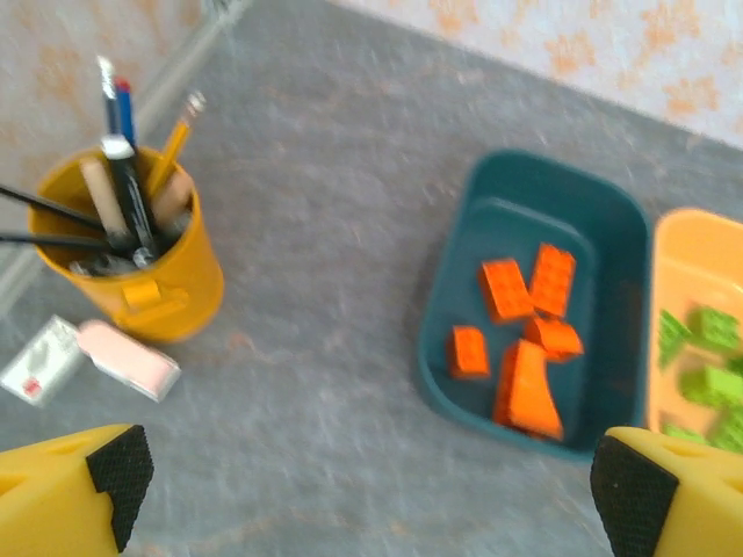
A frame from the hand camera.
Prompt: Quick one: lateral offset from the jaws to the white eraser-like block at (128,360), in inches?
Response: From here, 6.5 in left.

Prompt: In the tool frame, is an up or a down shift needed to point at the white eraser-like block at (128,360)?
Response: It's down in the gripper's frame.

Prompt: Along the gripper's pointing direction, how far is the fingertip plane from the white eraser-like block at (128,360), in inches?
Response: About 7.2 in.

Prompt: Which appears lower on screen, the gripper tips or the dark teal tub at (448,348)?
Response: In the camera image, the gripper tips appear lower than the dark teal tub at (448,348).

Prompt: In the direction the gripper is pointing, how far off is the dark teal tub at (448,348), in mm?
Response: 239 mm forward.

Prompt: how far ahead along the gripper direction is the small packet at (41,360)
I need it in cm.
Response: 18.8 cm ahead.

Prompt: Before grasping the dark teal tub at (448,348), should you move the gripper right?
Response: yes

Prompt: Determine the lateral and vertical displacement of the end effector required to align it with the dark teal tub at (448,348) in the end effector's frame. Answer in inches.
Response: You'd move 2.4 in right and 5.5 in down.

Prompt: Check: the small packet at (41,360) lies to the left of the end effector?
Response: yes

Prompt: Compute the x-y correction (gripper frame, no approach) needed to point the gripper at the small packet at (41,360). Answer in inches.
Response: Shift 9.1 in left and 4.6 in down.

